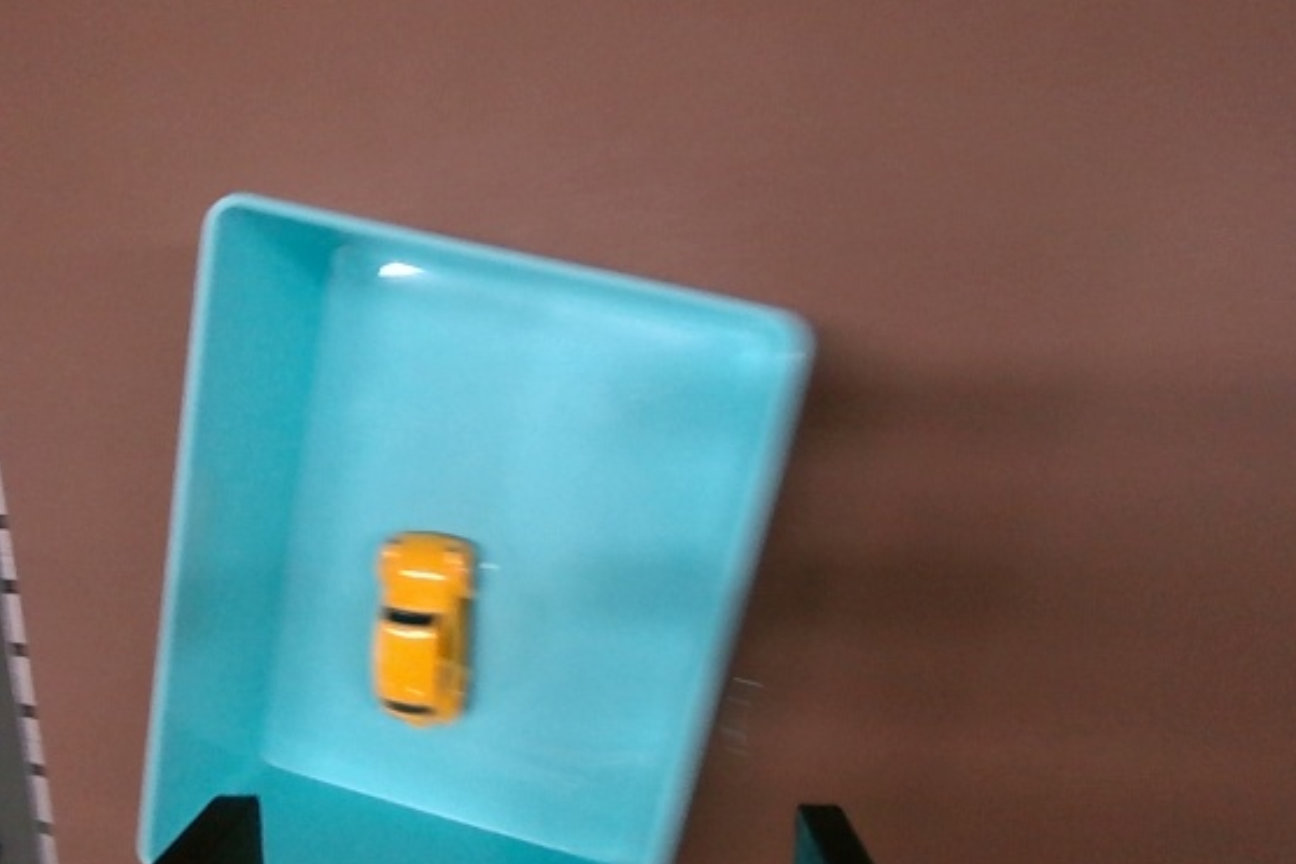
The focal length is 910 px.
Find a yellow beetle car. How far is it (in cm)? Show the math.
Pixel: (427, 569)
Endpoints: (416, 725), (428, 535)
Size in the image = √((428 - 416)² + (725 - 535)²) = 190 px
Real size ≈ 10.3 cm
Distance from the camera = focal length × real size / size in the image = 910 × 10.3 / 190 = 49.3 cm
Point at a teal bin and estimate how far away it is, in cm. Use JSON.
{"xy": [588, 422], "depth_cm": 45.2}
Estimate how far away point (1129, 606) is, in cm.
42.6
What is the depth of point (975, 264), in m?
0.41
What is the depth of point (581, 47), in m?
0.42
